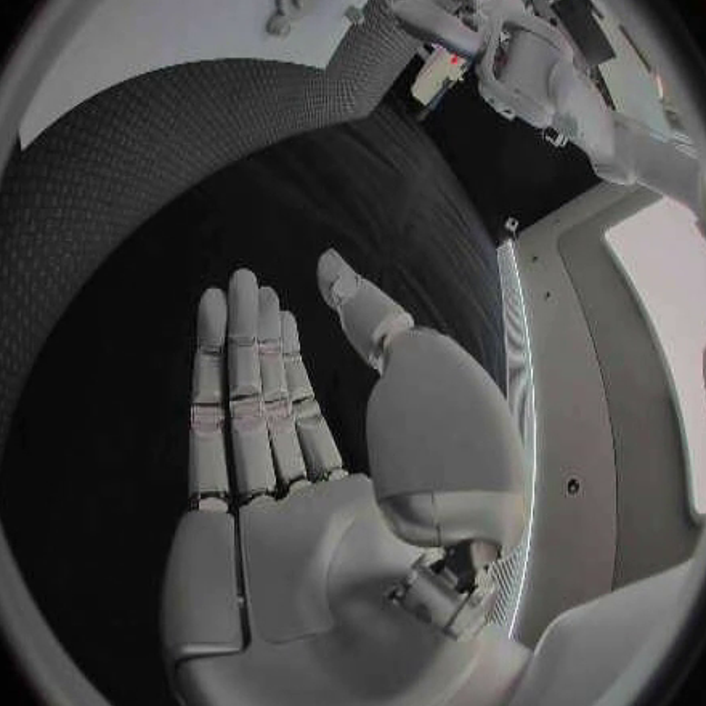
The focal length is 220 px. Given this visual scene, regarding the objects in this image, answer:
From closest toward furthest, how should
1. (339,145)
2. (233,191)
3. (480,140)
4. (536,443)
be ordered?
(233,191), (339,145), (536,443), (480,140)

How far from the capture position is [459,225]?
66.48 inches

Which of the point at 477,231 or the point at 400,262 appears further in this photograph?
the point at 477,231

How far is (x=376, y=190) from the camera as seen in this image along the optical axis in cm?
105.9

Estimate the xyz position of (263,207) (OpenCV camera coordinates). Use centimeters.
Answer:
(-31.7, -41.7, 66.7)

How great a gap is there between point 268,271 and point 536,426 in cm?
209.8

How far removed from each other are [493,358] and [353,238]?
1443 millimetres

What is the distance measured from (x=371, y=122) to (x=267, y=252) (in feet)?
4.143

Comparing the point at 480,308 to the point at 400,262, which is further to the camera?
the point at 480,308

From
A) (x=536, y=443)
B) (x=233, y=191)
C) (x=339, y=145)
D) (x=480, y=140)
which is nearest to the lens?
(x=233, y=191)

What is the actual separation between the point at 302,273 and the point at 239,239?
23.3cm

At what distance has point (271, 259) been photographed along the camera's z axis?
0.660 m

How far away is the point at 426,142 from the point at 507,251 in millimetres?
1577

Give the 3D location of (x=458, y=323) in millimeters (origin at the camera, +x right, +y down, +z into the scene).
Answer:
(687, -155, 1313)

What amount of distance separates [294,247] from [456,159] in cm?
243.1

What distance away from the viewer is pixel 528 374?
1.635 meters

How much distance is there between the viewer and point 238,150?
0.235 meters

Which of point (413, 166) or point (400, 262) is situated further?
point (413, 166)

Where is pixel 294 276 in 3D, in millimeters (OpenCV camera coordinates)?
(-198, -208, 701)

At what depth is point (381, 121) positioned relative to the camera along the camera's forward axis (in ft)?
4.250

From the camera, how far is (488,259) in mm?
2040

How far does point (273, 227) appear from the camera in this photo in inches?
26.77

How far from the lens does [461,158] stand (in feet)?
6.385
